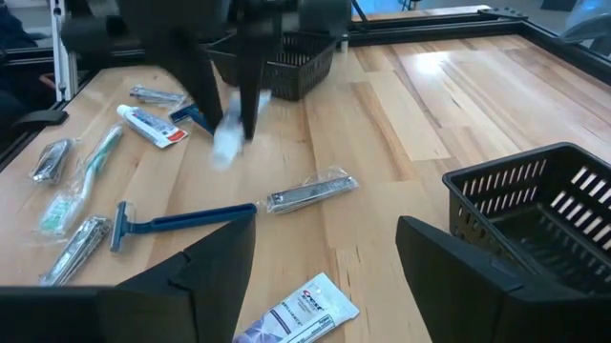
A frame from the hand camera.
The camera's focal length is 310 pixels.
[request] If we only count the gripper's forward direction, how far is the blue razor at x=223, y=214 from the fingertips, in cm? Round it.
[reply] That'd be 13 cm.
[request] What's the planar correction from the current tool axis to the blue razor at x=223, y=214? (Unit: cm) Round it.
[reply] Go 8 cm left and 7 cm down.
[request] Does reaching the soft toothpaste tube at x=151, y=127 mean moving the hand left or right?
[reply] Left, that's it.
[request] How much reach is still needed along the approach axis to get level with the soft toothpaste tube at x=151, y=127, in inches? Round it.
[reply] Still 10 in.
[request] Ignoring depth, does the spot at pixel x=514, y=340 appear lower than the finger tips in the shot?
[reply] Yes.
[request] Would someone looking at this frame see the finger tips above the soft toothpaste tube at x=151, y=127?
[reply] No.
